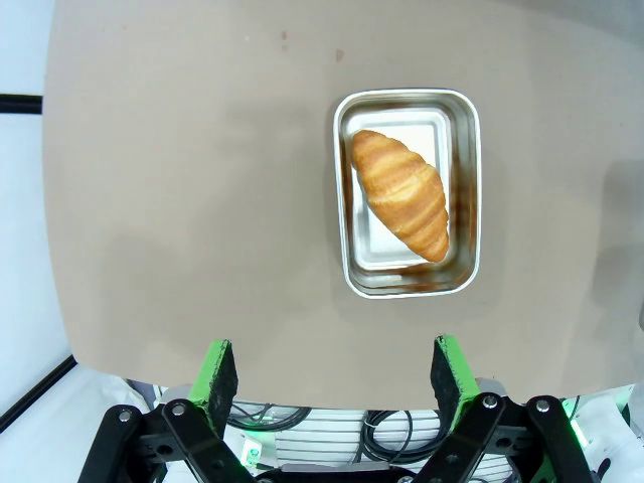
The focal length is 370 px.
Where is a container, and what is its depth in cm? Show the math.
Location: (435, 121)
Edge pixels: (404, 88), (415, 296)
Span in the image = √((415 − 404)² + (296 − 88)²) = 208 px
Actual span ≈ 19.8 cm
Distance = focal length × actual span / span in the image = 370 × 19.8 / 208 = 35.2 cm
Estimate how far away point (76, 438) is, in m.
1.15
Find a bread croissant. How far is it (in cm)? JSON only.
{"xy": [404, 186], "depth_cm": 30.8}
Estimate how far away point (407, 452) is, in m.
0.61
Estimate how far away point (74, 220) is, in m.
0.38
